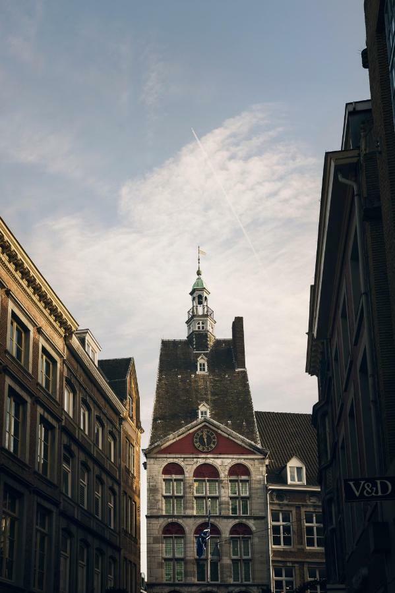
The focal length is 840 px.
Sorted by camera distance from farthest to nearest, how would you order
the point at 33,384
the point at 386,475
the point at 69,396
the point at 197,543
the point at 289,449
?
the point at 289,449, the point at 197,543, the point at 69,396, the point at 33,384, the point at 386,475

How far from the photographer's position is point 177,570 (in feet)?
209

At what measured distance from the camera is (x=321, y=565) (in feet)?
209

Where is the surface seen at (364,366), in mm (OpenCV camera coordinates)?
(4300, 1793, 21734)

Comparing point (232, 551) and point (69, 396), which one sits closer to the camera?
point (69, 396)

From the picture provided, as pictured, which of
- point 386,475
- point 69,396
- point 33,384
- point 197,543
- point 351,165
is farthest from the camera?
point 197,543

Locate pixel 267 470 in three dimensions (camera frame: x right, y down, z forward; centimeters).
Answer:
(562, 1403, 6781)

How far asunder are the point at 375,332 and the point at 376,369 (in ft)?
2.83

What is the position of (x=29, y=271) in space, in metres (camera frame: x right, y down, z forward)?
(-6.25, -0.94, 31.36)

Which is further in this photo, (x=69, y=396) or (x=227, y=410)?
(x=227, y=410)

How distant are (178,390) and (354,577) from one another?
49.9 metres

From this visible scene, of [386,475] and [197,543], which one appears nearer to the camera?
[386,475]

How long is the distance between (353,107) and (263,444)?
174 ft

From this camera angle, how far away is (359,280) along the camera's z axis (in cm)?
2281

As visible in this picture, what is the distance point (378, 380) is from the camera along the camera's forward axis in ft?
60.4

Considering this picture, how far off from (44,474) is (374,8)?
72.8 feet

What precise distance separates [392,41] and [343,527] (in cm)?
2071

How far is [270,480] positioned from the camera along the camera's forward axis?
220 ft

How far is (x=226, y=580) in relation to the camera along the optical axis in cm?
6334

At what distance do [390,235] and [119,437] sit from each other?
34.6m

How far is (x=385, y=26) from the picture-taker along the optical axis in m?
18.3

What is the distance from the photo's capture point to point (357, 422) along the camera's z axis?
2350cm

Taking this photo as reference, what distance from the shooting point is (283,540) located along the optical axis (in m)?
64.2
